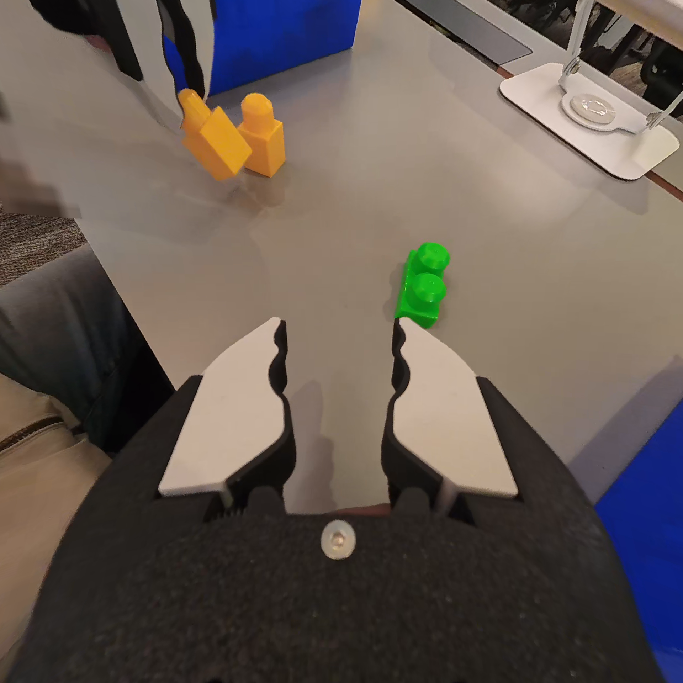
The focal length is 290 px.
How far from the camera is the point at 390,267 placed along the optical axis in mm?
267

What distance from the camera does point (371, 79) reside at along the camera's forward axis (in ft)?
1.264

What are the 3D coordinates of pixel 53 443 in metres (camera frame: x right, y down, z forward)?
(-0.252, 0.089, 0.250)

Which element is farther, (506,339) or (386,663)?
(506,339)

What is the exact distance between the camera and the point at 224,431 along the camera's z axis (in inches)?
2.87

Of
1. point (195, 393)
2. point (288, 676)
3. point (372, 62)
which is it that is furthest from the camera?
point (372, 62)

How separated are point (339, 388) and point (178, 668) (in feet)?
0.595

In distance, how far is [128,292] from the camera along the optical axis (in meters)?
0.228

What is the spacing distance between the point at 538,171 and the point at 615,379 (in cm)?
25.9

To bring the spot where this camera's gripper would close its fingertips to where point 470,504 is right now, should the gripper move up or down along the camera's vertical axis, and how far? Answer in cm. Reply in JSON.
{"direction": "down", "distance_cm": 4.3}

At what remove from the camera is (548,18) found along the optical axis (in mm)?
1980

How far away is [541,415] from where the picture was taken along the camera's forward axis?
226 millimetres

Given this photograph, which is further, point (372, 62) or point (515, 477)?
point (372, 62)

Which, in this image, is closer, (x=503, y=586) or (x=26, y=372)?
(x=503, y=586)

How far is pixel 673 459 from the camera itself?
188 mm

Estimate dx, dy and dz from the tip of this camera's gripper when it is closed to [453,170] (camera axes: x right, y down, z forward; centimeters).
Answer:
(13.0, -18.8, 18.8)

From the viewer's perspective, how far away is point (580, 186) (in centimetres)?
34.5

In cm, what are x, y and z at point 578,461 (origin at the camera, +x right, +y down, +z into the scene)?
(17.8, 9.0, 21.4)

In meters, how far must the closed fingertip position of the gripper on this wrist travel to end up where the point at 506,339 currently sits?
0.180

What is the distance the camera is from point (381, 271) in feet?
0.866

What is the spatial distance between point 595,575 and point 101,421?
1.638ft

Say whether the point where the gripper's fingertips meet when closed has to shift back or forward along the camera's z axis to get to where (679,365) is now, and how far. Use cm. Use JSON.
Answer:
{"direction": "forward", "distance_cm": 11.5}

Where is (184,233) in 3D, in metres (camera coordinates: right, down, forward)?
(-0.140, -0.097, 0.256)

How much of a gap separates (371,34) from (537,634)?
0.639m

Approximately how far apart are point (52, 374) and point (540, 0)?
10.528 feet

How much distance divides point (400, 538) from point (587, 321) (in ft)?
1.026

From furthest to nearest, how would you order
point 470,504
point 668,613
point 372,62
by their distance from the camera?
point 372,62
point 668,613
point 470,504
